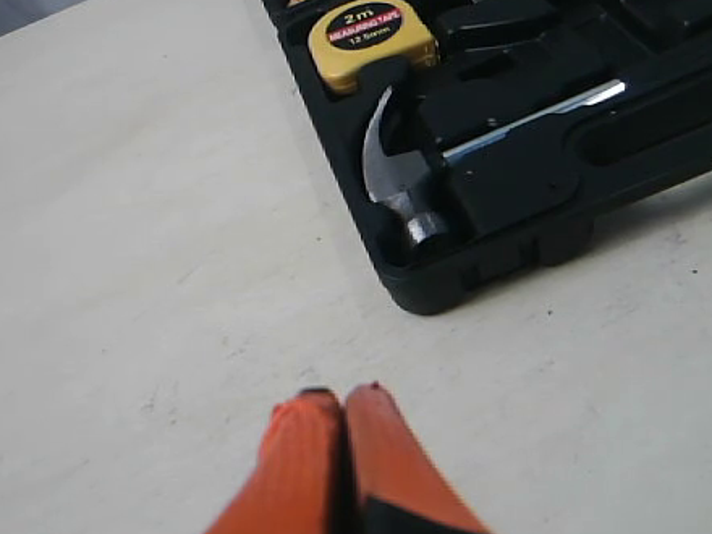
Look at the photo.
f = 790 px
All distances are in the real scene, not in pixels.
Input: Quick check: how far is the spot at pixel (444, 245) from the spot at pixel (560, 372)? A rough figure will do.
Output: 6cm.
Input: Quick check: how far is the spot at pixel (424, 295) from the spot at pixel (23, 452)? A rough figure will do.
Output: 18cm.
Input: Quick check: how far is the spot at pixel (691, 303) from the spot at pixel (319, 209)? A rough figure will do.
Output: 17cm.
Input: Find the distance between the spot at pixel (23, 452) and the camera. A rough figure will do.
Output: 32cm.
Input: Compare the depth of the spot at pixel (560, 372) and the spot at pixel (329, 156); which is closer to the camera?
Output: The spot at pixel (560, 372).
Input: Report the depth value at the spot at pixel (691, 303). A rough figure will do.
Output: 29cm.
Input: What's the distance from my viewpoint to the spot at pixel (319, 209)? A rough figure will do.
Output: 37cm.
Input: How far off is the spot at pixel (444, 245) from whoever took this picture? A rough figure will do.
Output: 30cm.
